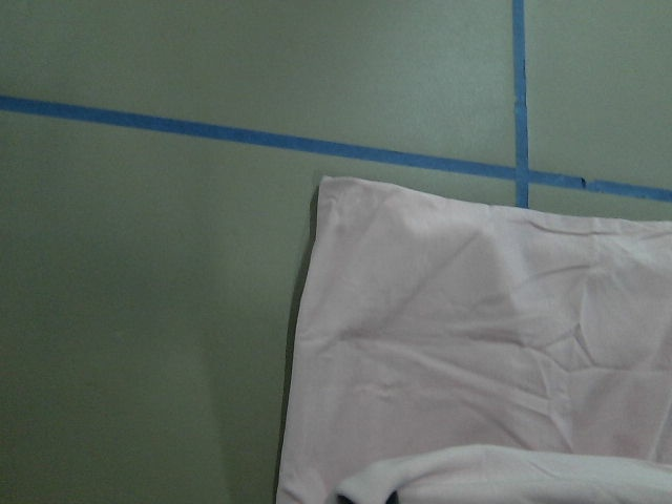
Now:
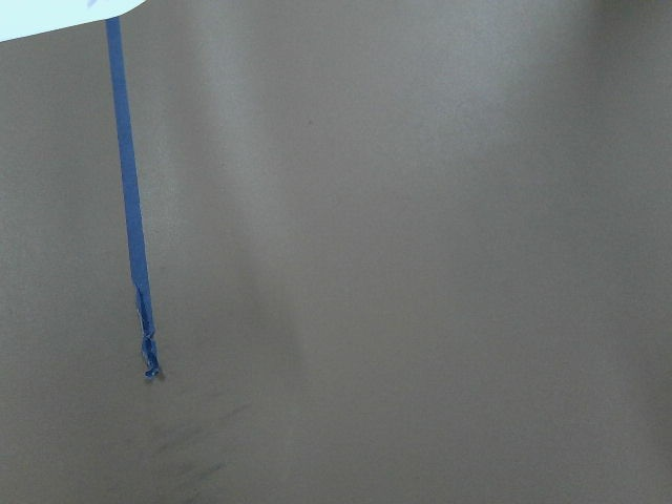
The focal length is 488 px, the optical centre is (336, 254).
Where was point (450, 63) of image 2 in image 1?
out of view
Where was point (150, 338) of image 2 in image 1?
out of view
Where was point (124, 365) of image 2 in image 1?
out of view
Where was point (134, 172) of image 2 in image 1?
out of view
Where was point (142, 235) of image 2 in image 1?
out of view
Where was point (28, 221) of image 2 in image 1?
out of view
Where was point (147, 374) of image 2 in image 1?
out of view
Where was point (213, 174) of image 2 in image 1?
out of view
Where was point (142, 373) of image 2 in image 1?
out of view
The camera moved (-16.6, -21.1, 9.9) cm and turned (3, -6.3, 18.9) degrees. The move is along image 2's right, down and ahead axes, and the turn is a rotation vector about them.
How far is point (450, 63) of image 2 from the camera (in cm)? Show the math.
Match in image 1: out of view, so can't triangulate
Depth by eye: about 32.7 cm
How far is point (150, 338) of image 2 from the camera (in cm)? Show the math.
Match in image 1: out of view, so can't triangulate
Depth by eye: about 28.6 cm
